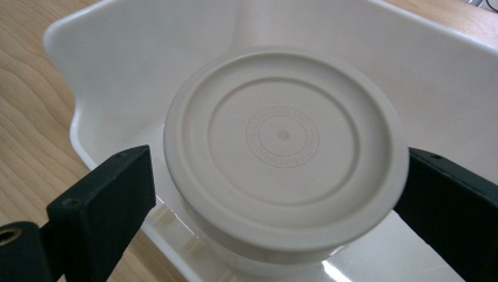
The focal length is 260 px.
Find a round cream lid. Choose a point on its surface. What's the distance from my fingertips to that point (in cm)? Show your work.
Where the fingertips would meet: pixel (268, 155), depth ≈ 11.2 cm
Round cream lid: pixel (285, 149), depth ≈ 8.6 cm
Forward = object depth − fingertip depth = 8.6 − 11.2 = -2.6 cm
Right of the fingertips ≈ 0.4 cm
Down from the fingertips ≈ -0.3 cm
Distance = √(forward² + right² + down²) = √((-2.6)² + 0.4² + (-0.3)²) = 2.6 cm
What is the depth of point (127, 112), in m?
0.163
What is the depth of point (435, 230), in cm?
7.3
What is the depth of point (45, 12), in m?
0.268
